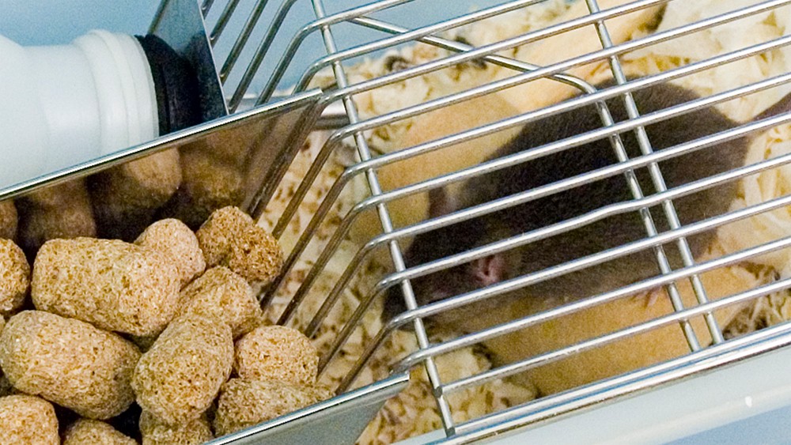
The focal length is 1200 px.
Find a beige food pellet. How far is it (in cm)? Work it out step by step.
Location: (107, 284)
Endpoints: (34, 269), (178, 298)
Span in the image = √((178 − 34)² + (298 − 269)²) = 147 px
Real span ≈ 2.5 cm
Depth = focal length × real span / span in the image = 1200 × 2.5 / 147 = 20.4 cm
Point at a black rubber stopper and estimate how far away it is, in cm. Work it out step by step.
Location: (172, 85)
Endpoints: (153, 34), (187, 127)
Span in the image = √((187 − 153)² + (127 − 34)²) = 99 px
Real span ≈ 2.0 cm
Depth = focal length × real span / span in the image = 1200 × 2.0 / 99 = 24.2 cm
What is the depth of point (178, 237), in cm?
21.8
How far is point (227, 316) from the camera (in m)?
0.216
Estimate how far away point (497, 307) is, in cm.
25.5
